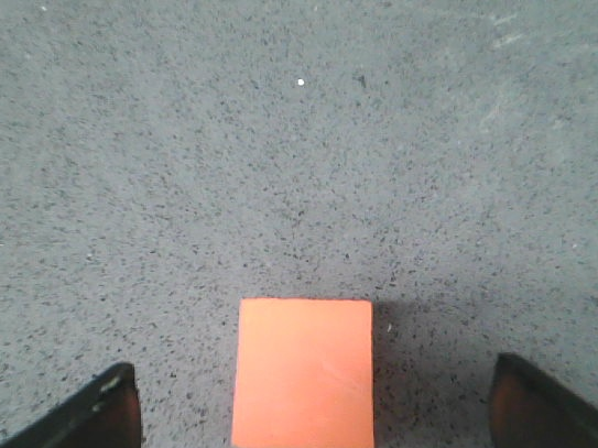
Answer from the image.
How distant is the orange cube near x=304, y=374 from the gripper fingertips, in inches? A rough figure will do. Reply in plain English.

Straight-line range from the fingertips to the orange cube near x=304, y=374: 5 inches.

